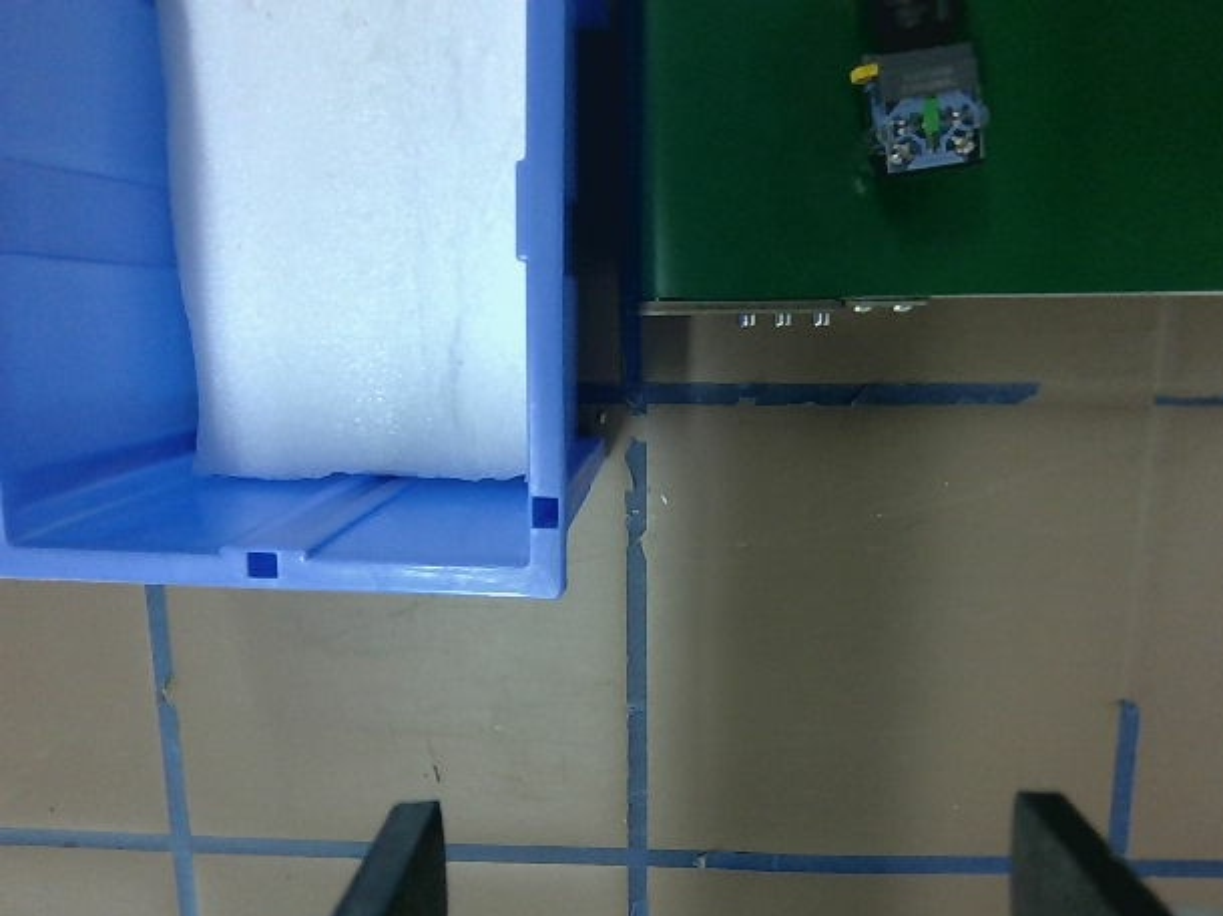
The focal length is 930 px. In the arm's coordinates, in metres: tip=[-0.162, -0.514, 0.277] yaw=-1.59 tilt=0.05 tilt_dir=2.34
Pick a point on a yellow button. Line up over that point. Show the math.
Yellow button: pixel (864, 75)
Going straight down, the gripper lands at: (700, 516)
Error right in the image ≈ 0.059 m
Error up in the image ≈ 0.173 m
Image right, in the arm's axes = (cos(yaw), sin(yaw)) = (cos(-1.59), sin(-1.59)) = (-0.019, -1.000)
Image up, in the arm's axes = (-sin(yaw), cos(yaw)) = (1.000, -0.019)
Move = error right × image right + error up × image up = 0.059 × (-0.019, -1.000) + 0.173 × (1.000, -0.019) = (0.172, -0.062) m
Target = tip + move = (-0.162, -0.514) + (0.172, -0.062) = (0.010, -0.576) m
Distance to move = √(0.172² + (-0.062)²) = 0.183 m
Already lined up (within 0.02 m)? 0.183 ≥ 0.02, so no
